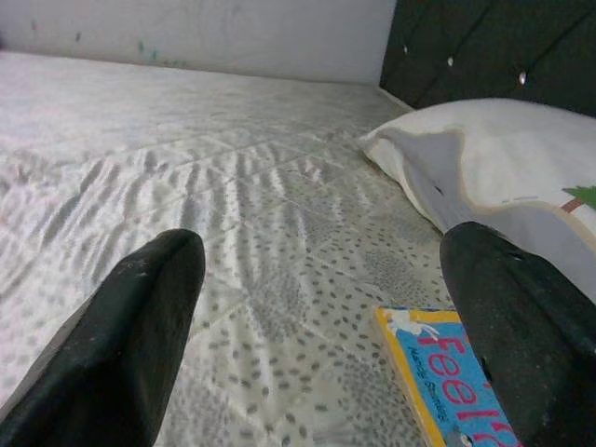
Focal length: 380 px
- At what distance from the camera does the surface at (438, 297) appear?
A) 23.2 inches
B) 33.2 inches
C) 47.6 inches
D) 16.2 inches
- D
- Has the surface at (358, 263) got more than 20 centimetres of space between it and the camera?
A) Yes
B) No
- A
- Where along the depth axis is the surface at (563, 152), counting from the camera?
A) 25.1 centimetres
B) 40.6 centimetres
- B
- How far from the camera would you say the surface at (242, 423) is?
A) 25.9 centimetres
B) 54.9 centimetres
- A
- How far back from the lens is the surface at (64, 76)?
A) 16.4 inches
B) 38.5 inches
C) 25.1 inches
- B
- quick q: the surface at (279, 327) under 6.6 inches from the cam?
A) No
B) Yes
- A
